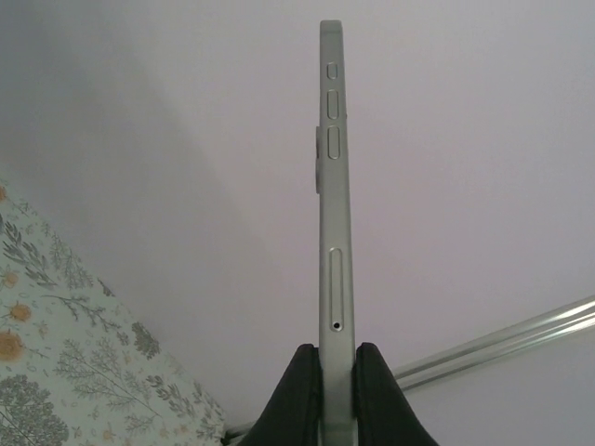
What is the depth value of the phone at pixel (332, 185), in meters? 0.102
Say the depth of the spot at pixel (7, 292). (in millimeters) 437
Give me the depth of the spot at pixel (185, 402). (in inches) 23.5
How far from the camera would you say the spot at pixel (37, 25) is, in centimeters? 41.9
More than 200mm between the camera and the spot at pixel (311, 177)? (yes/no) Yes
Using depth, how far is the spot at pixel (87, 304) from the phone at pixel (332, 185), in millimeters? 509
